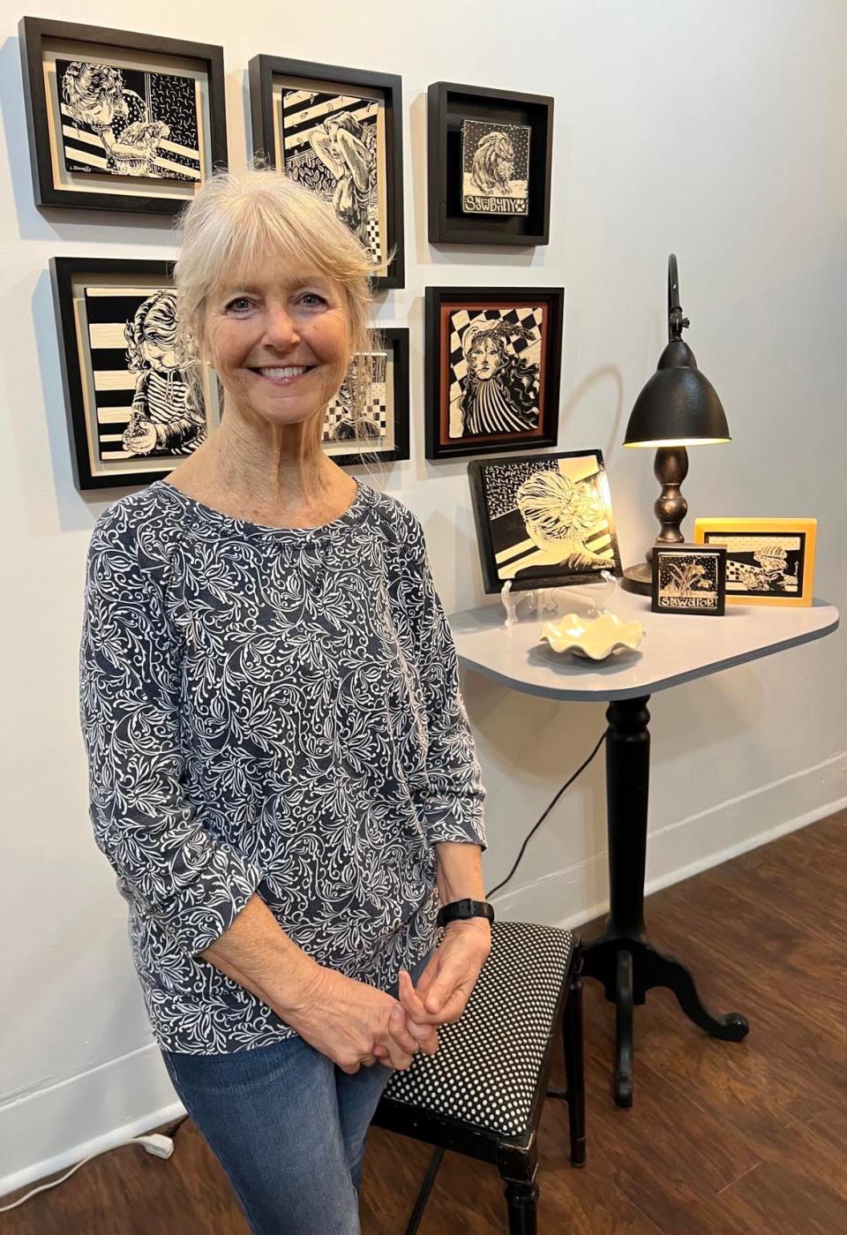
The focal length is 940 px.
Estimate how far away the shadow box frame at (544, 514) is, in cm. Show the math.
Edges: (476, 531), (612, 512)
Physical size ≈ 27.6 cm
Apparent size = √((612 − 476)² + (531 − 512)²) = 137 px
Depth = focal length × physical size / apparent size = 940 × 27.6 / 137 = 189.4 cm
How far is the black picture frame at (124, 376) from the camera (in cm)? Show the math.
Edges: (114, 258), (139, 488)
Physical size ≈ 35.8 cm
Apparent size = √((139 − 114)² + (488 − 258)²) = 231 px
Depth = focal length × physical size / apparent size = 940 × 35.8 / 231 = 145.7 cm
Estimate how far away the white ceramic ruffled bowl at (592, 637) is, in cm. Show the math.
Edges: (540, 636), (643, 636)
Physical size ≈ 18.4 cm
Apparent size = 643 − 540 = 103 px
Depth = focal length × physical size / apparent size = 940 × 18.4 / 103 = 167.9 cm
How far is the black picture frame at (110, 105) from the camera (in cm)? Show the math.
Edges: (26, 117), (226, 117)
Physical size ≈ 29.4 cm
Apparent size = 226 − 26 = 200 px
Depth = focal length × physical size / apparent size = 940 × 29.4 / 200 = 138.2 cm
